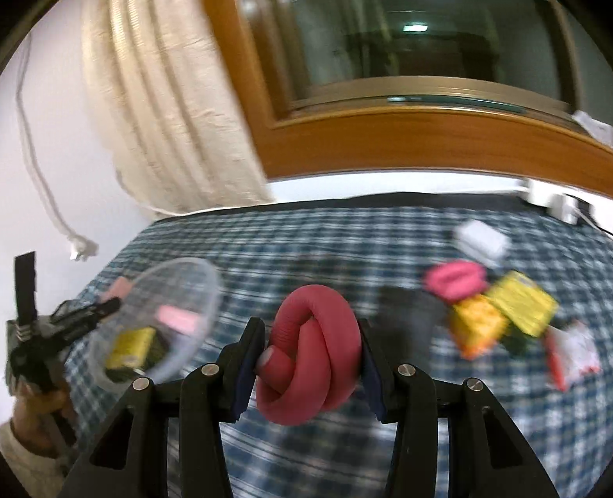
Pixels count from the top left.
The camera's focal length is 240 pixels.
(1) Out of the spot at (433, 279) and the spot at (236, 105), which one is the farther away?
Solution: the spot at (236, 105)
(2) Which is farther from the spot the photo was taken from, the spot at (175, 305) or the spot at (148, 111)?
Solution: the spot at (148, 111)
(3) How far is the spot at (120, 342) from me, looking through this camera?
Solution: 19.8 cm
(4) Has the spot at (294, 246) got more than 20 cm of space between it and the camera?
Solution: yep
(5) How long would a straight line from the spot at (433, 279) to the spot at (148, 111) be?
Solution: 58.9 cm
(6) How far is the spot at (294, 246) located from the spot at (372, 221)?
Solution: 12.6 cm
